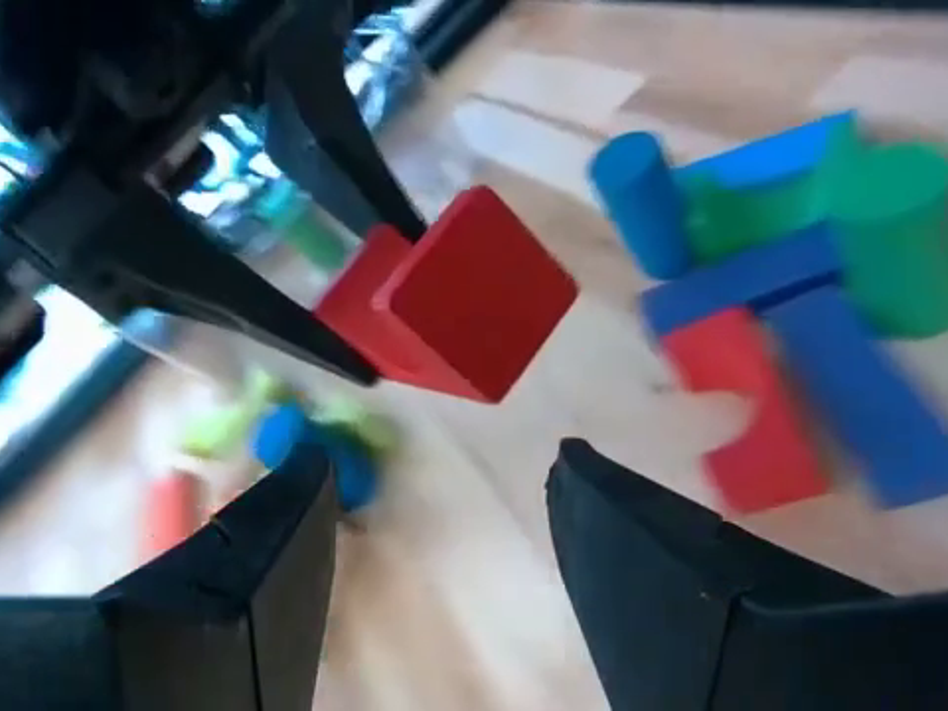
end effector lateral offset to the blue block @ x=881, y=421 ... right by 5.4 inches
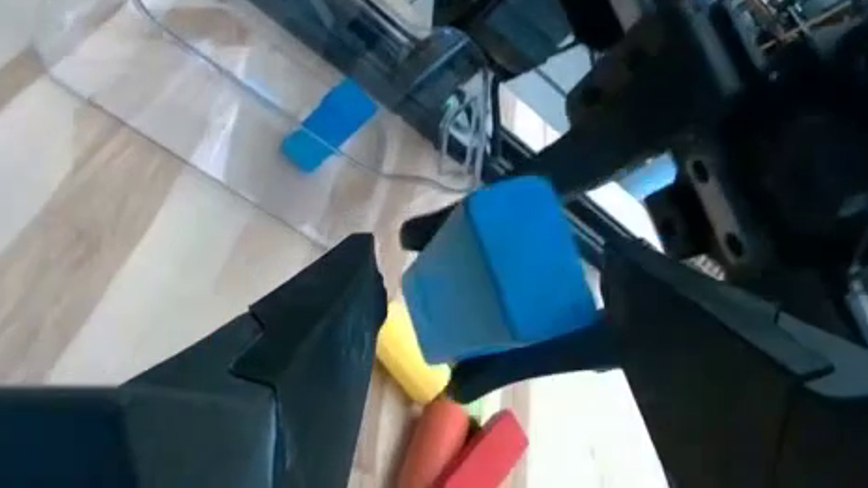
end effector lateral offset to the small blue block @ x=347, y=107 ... left by 2.9 inches
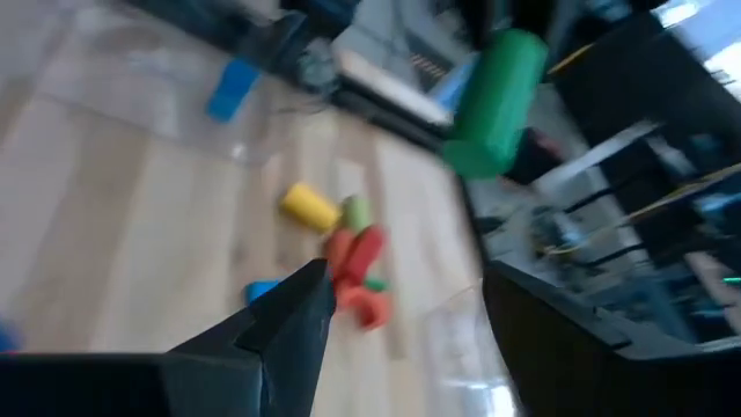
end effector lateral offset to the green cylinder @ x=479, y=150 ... right by 1.2 inches
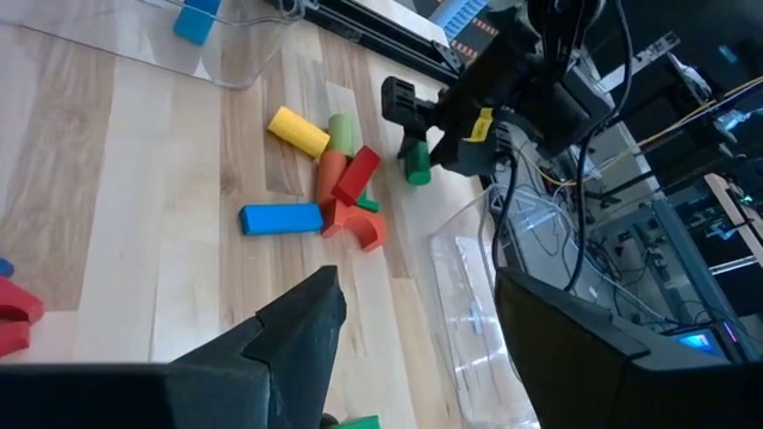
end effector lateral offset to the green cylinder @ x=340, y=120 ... left by 2.6 inches
